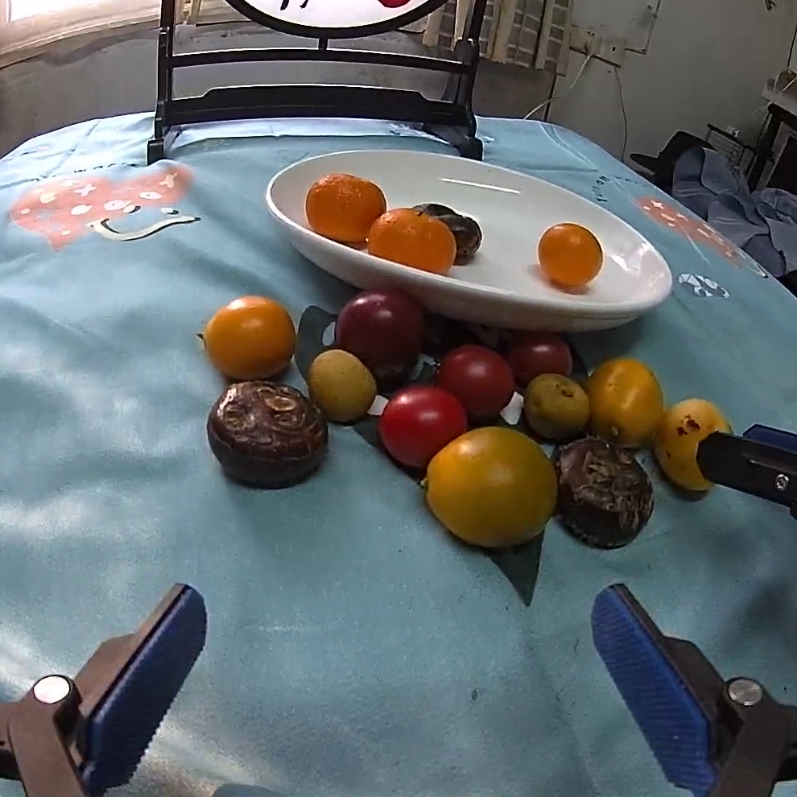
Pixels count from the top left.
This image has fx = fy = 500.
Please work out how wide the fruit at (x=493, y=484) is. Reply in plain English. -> Just about 0.039 meters.
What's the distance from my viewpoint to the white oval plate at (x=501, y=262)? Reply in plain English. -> About 0.286 meters.
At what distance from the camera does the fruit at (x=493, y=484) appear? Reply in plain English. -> The camera is 0.145 meters from the fruit at (x=493, y=484).
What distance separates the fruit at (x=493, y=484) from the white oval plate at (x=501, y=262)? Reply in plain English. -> It's about 0.192 meters.
